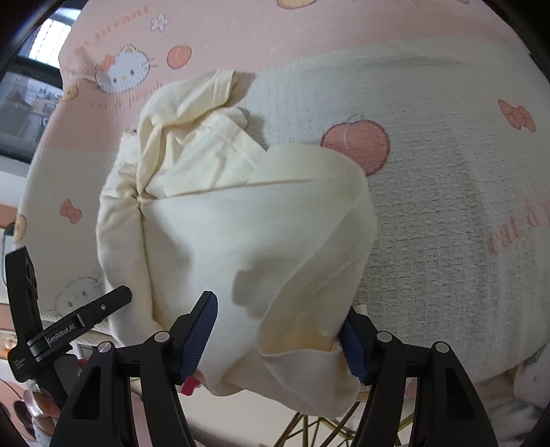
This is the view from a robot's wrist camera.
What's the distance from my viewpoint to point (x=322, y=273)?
9.8 centimetres.

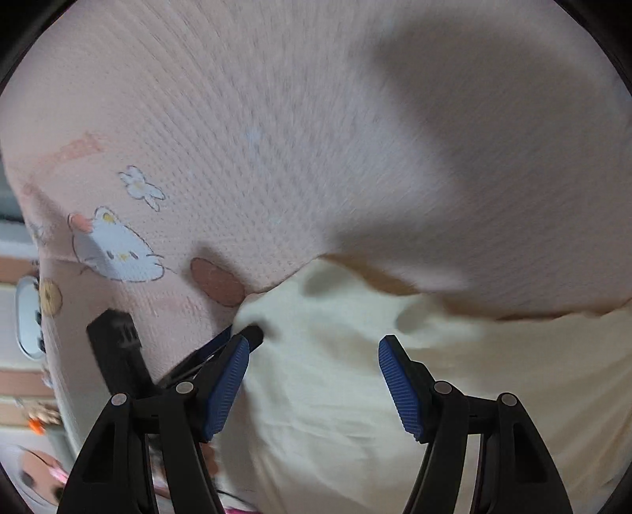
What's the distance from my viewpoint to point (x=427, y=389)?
7.6 centimetres.

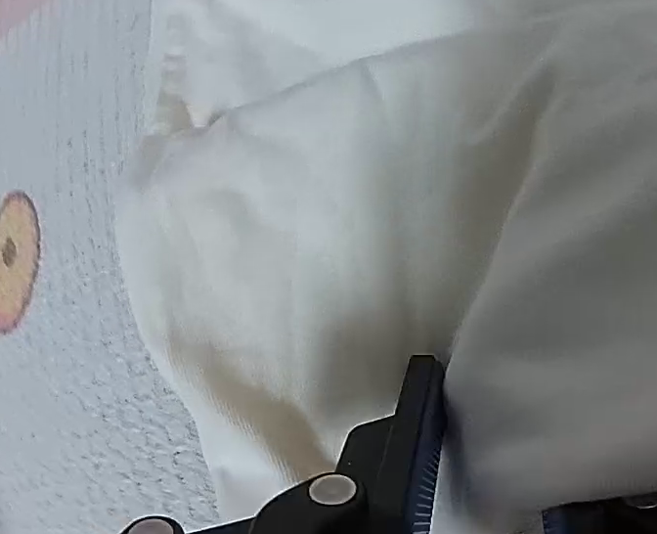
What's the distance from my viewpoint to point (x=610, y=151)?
9.7 centimetres.

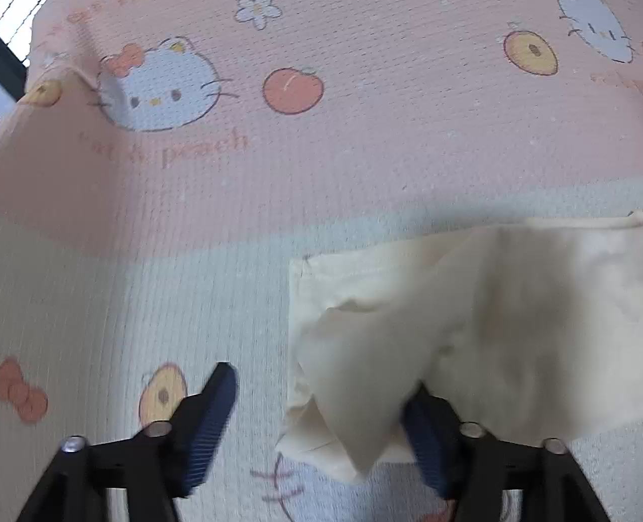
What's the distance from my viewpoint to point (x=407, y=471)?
13.4 centimetres.

